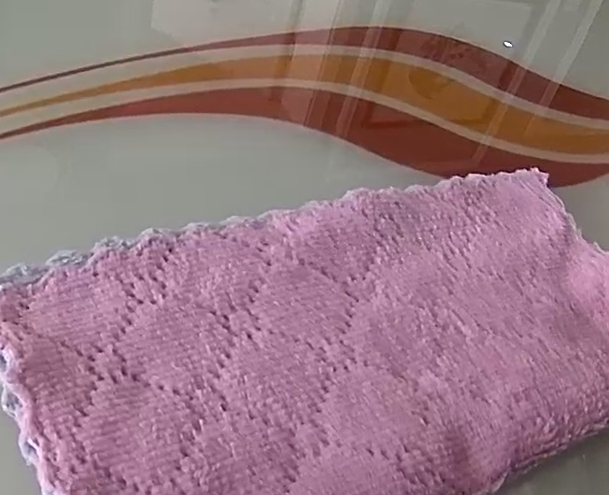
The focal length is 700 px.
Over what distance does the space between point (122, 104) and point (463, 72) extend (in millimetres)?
198

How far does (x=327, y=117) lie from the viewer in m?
0.33

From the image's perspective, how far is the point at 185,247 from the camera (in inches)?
7.71

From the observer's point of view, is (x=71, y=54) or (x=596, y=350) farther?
(x=71, y=54)

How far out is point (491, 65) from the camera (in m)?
0.41

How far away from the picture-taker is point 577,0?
1.834 ft

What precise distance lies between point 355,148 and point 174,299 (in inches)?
5.97

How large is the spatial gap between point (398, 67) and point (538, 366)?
220 millimetres

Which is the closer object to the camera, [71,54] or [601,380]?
[601,380]

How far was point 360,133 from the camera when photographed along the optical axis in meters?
0.32

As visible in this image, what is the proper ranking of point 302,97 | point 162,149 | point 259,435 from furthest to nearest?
point 302,97
point 162,149
point 259,435

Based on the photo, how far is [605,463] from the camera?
22.4 cm

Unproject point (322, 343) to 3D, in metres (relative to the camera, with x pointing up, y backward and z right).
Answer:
(-0.026, -0.187, 0.005)

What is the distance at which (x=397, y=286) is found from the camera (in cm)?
20.7

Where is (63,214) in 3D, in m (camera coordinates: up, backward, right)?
(0.014, -0.246, -0.087)

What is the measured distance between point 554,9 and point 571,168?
236mm

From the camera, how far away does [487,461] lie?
179 mm

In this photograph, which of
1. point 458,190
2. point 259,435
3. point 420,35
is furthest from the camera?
point 420,35

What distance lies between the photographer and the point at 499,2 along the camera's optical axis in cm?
49.4

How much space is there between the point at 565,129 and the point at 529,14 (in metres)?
0.16

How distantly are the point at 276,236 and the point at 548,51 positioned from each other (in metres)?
0.33

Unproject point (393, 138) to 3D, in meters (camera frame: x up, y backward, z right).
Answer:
(0.051, -0.325, 0.041)

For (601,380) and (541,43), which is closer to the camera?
(601,380)
